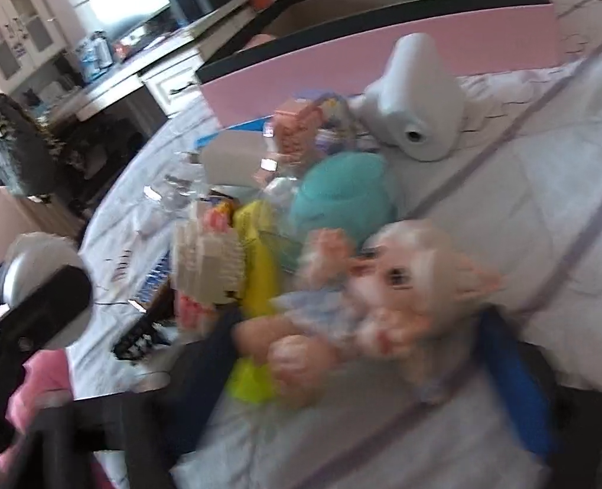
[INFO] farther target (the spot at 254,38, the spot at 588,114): spot at 254,38
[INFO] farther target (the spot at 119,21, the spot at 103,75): spot at 103,75
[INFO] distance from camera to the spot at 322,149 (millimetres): 170
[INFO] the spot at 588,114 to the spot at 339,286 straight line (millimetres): 159
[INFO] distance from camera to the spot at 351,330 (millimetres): 99
